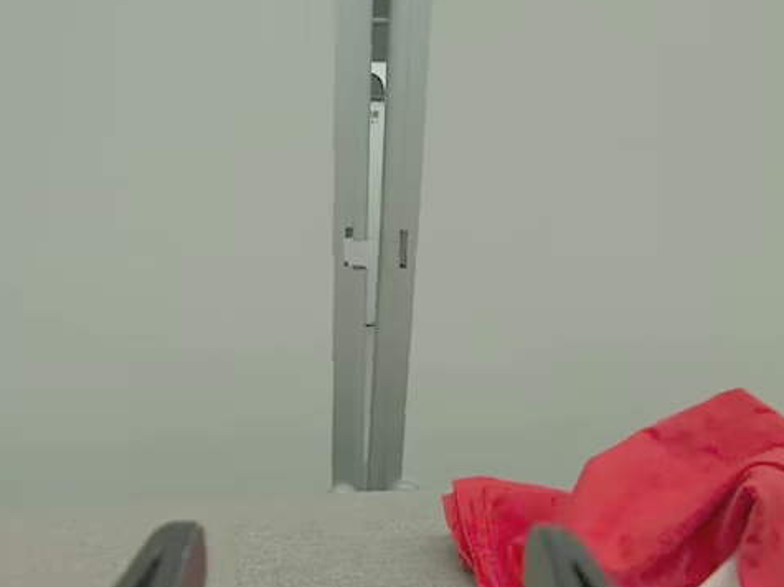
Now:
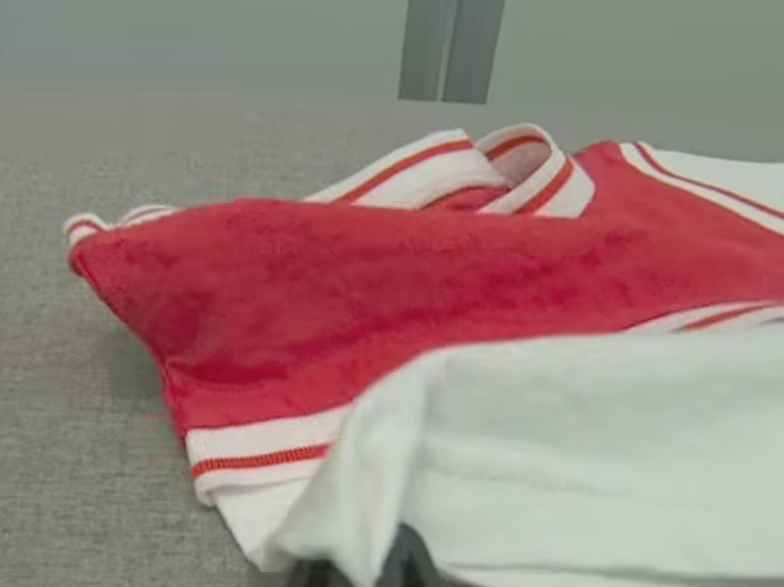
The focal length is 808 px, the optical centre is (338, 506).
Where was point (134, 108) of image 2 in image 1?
[125, 534]
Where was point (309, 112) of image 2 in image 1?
[252, 526]
